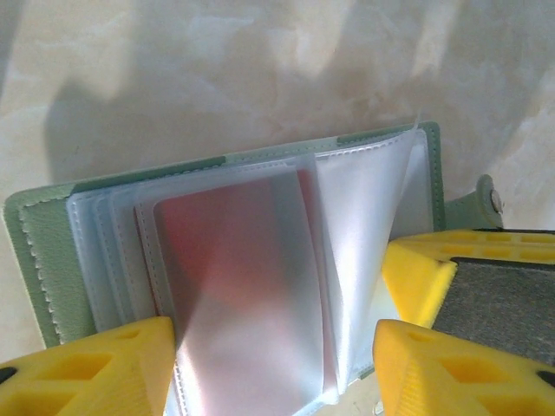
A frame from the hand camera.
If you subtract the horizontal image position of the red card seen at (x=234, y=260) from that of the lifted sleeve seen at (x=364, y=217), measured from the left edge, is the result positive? yes
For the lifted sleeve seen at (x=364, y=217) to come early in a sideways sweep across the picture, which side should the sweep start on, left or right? right
